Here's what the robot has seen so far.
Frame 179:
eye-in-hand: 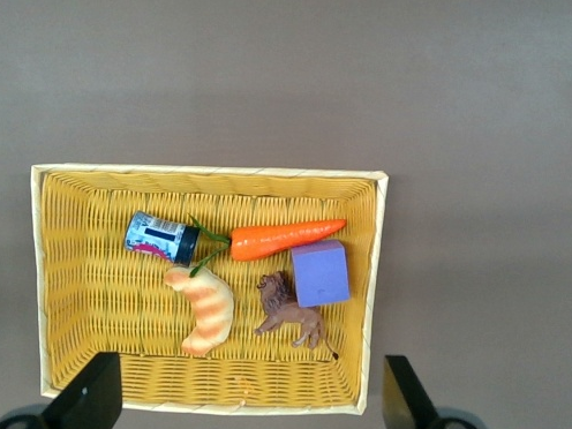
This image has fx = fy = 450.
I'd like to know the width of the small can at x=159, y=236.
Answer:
About 1.6 inches
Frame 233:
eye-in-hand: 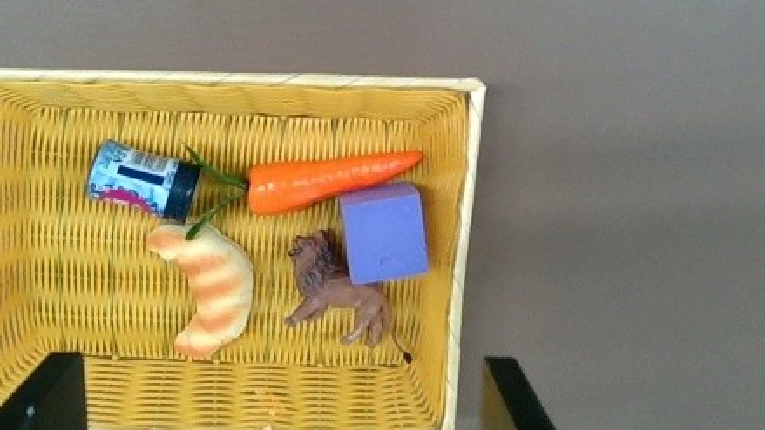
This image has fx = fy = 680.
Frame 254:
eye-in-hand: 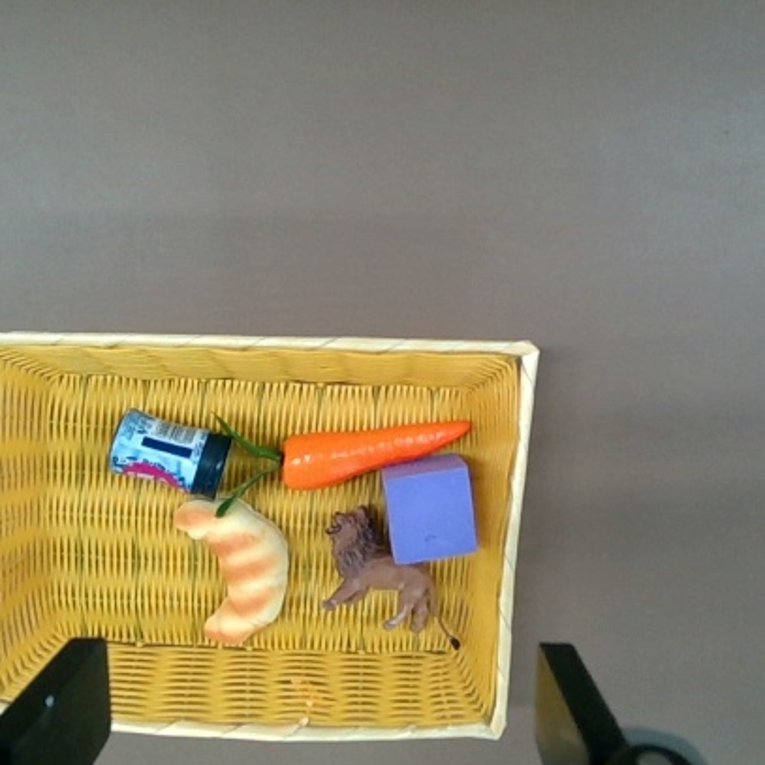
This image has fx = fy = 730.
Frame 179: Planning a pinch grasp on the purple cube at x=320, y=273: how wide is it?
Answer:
About 2.4 inches
